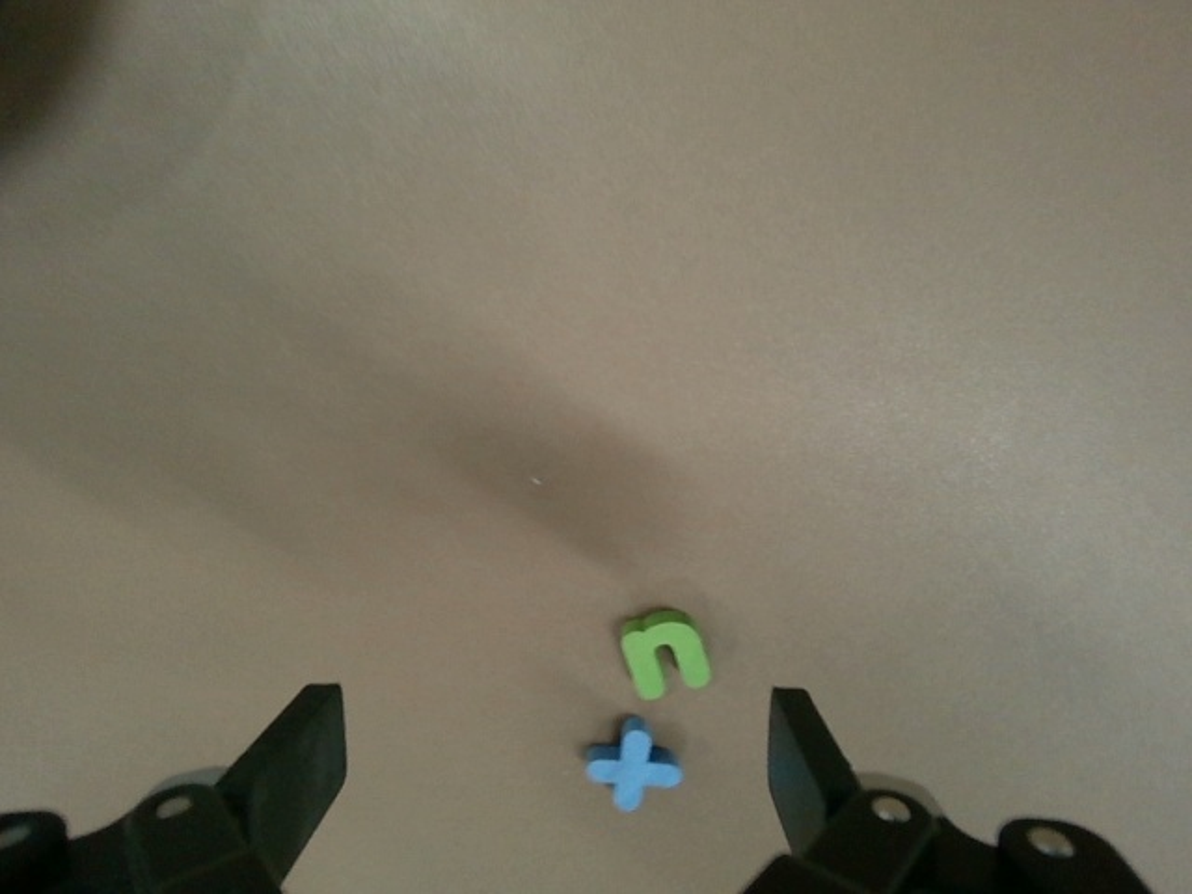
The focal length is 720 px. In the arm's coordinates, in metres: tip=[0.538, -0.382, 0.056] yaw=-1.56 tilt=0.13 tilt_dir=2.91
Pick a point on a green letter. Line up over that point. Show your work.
Green letter: at (667, 628)
Where the gripper would land: (574, 613)
Offset right in the picture ≈ 0.028 m
Offset up in the picture ≈ -0.001 m
Picture right, in the arm's axes = (cos(yaw), sin(yaw)) = (cos(-1.56), sin(-1.56)) = (0.011, -1.000)
Picture up, in the arm's axes = (-sin(yaw), cos(yaw)) = (1.000, 0.011)
Move = offset right * picture right + offset up * picture up = 0.028 * (0.011, -1.000) + (-0.001) * (1.000, 0.011) = (-0.001, -0.028) m
Target = tip + move = (0.538, -0.382) + (-0.001, -0.028) = (0.537, -0.410) m
Distance to move = sqrt((-0.001)^2 + (-0.028)^2) = 0.028 m
Lined up already (within 0.02 m)? 0.028 >= 0.02, so no
